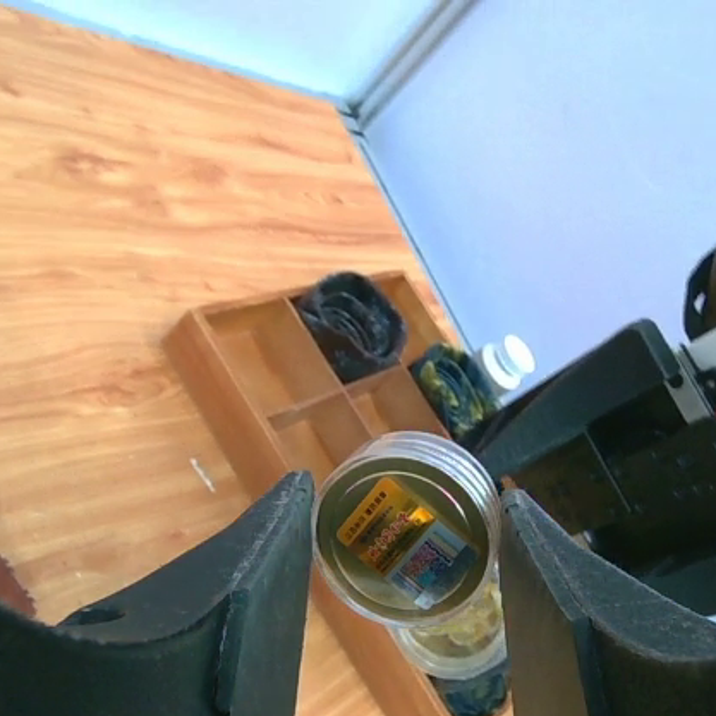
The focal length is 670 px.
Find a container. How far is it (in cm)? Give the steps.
Location: (407, 514)
Endpoints: (406, 433), (406, 627)
Apparent span = 627 - 433 = 194 px
Real span ≈ 4.1 cm
Distance from the camera = focal length · real span / apparent span = 670 · 4.1 / 194 = 14.2 cm
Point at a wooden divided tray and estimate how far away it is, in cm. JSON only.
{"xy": [308, 412], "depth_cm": 50.0}
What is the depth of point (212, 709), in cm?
7.4
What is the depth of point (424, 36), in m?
0.80
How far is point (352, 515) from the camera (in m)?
0.14
